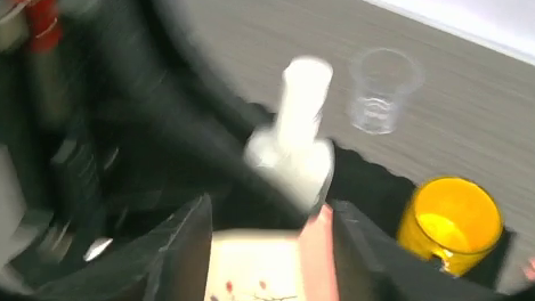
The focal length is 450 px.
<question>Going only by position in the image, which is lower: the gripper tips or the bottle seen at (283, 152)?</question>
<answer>the gripper tips</answer>
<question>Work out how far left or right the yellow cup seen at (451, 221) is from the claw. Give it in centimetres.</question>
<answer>right 20.1</answer>
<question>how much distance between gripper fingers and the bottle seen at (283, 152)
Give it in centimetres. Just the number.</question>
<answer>2.7</answer>
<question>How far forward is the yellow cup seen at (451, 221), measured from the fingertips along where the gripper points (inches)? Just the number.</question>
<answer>7.6</answer>
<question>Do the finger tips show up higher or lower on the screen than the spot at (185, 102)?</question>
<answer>lower</answer>
